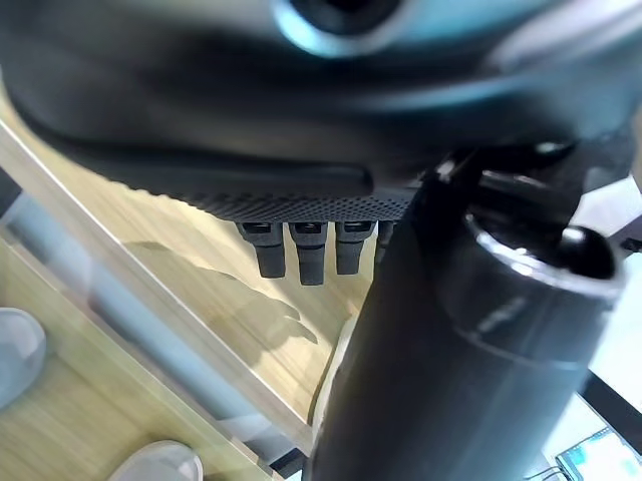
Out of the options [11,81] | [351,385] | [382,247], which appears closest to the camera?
[11,81]

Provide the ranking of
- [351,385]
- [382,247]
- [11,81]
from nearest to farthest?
1. [11,81]
2. [351,385]
3. [382,247]

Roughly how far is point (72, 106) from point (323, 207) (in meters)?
0.055

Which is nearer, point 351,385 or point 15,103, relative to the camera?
point 15,103

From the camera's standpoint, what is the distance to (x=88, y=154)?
6.0cm

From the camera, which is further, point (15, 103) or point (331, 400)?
point (331, 400)

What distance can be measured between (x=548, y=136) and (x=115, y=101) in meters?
0.078

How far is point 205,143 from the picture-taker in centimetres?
5.8

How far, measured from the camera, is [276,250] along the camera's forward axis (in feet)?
0.474

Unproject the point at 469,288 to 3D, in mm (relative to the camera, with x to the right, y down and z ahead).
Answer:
(25, 6, 56)

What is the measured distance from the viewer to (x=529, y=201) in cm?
5.8

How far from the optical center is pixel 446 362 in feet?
0.198

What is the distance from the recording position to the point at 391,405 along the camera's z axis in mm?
67

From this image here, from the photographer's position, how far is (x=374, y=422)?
0.229 feet

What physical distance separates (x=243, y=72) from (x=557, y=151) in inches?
2.34

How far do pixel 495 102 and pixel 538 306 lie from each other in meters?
0.036

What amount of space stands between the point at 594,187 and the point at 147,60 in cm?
8.5

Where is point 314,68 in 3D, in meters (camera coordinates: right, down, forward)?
(-0.003, -0.030, 0.049)

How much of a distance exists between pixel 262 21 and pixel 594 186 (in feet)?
0.226

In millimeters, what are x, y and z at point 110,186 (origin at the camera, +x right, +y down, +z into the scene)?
(-122, -36, 165)

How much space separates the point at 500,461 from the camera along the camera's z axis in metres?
0.065

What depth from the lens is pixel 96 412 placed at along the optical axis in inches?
12.94

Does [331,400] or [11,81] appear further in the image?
[331,400]
